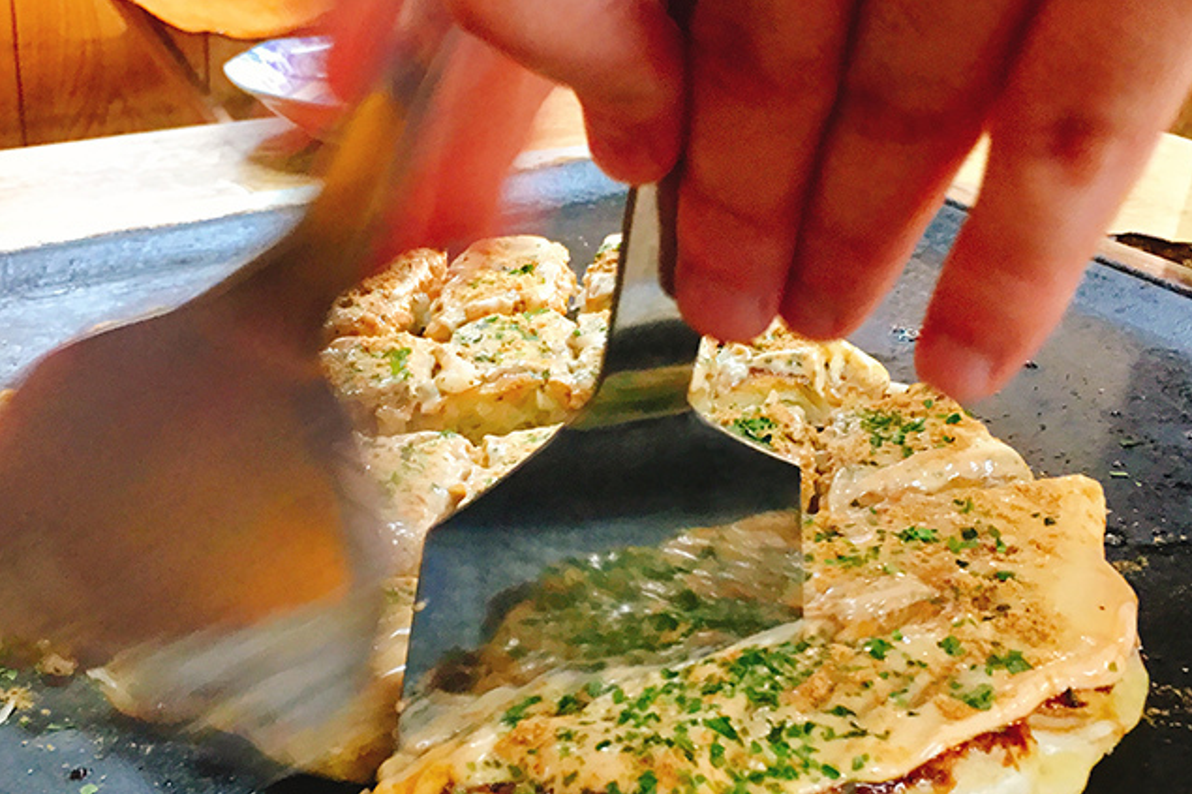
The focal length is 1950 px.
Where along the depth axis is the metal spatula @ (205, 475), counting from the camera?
Approximately 35.1 centimeters
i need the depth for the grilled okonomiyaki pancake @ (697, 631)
Approximately 32.8 centimeters
